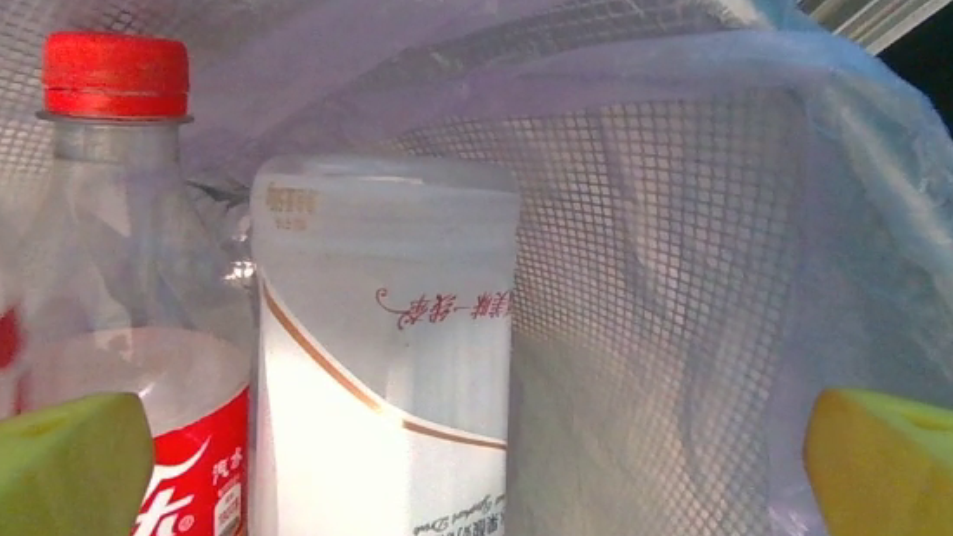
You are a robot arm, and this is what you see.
Would shifting the red-capped bottle seen at (127, 273) to the right, in the camera's view, reduce its clearance from the white-labelled bottle seen at (387, 377)? Format: JSON
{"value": "yes"}
Tapping the red-capped bottle seen at (127, 273) on its left side as the camera sees it: will that move the red-capped bottle seen at (127, 273) away from the white-labelled bottle seen at (387, 377)? Format: JSON
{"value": "no"}
